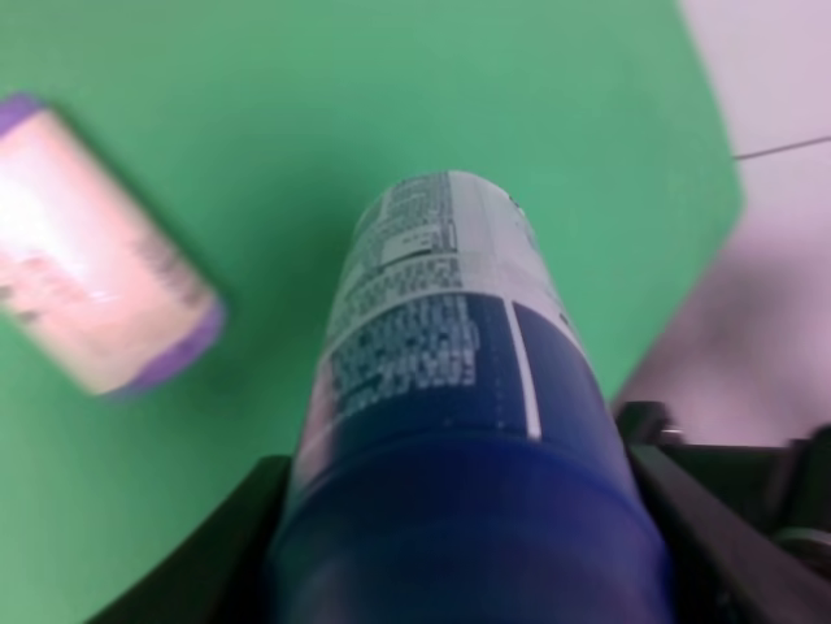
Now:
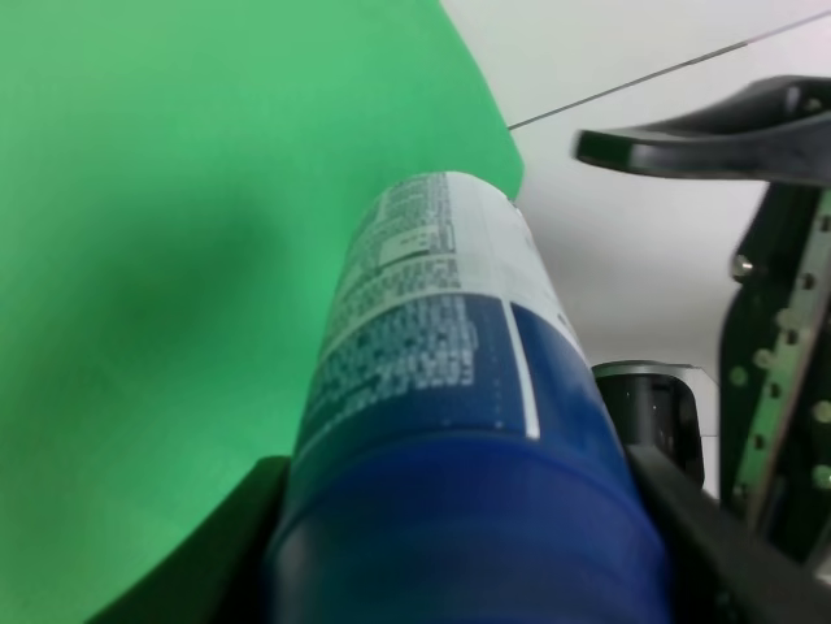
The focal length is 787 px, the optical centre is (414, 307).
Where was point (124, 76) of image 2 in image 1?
[378, 80]
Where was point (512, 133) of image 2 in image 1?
[740, 163]
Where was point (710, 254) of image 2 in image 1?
out of view
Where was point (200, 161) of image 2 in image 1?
[433, 167]
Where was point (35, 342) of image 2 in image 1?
[273, 319]
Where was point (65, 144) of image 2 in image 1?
[321, 141]
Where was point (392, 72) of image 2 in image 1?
[623, 93]
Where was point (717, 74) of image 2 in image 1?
out of view
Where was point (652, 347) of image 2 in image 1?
out of view
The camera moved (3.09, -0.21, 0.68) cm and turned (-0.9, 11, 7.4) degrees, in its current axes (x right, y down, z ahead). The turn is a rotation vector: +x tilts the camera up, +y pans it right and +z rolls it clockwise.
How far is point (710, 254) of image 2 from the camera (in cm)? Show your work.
In image 1: out of view, so can't triangulate
Depth by eye: about 70.5 cm
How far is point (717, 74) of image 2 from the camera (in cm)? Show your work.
In image 1: out of view, so can't triangulate
Depth by eye: about 58.5 cm
